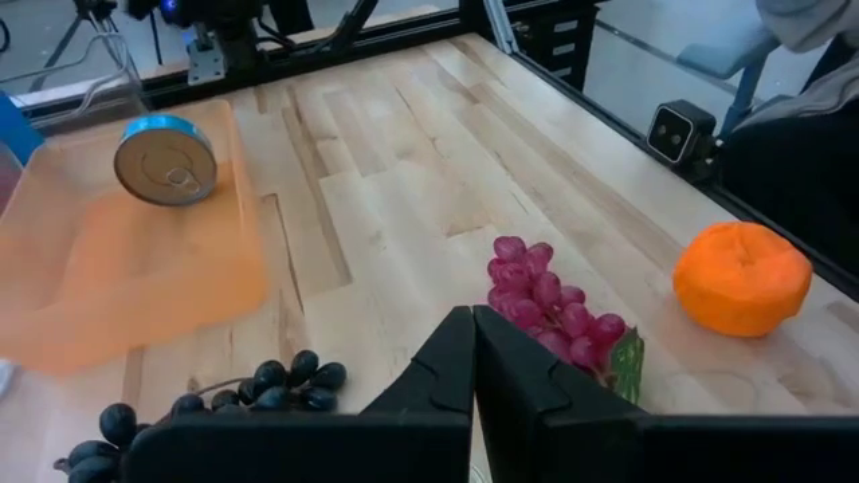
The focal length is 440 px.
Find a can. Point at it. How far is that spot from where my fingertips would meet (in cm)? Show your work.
Where the fingertips would meet: at (473, 321), depth ~ 11.0 cm
Can: at (167, 160), depth ~ 41.1 cm
Ahead = object depth - fingertip depth = 41.1 - 11.0 = 30.1 cm
Right of the fingertips ~ -26.4 cm
Down from the fingertips ~ -10.1 cm
Distance = sqrt(ahead**2 + right**2 + down**2) = sqrt(30.1**2 + (-26.4)**2 + (-10.1)**2) = 41.3 cm
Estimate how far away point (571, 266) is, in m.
0.345
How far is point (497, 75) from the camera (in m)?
0.594
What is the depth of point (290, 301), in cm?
34.6
